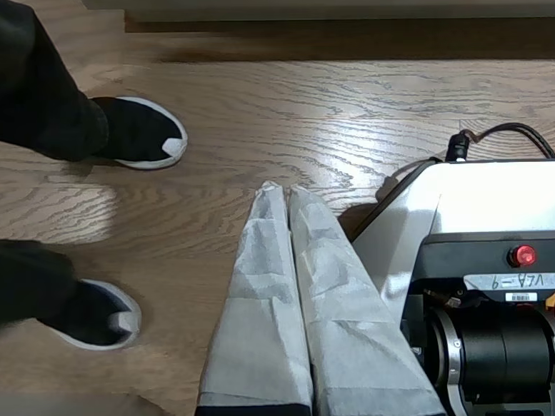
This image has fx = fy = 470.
- At which pixel can you see the red button, and how far away, in m?
- (522, 256), 0.599m
- How far is the wooden floor located at (285, 106) from where the picture was taken? Tell me briefly.
- Around 0.865m.
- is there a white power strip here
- No
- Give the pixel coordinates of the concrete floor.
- I don't see a concrete floor.
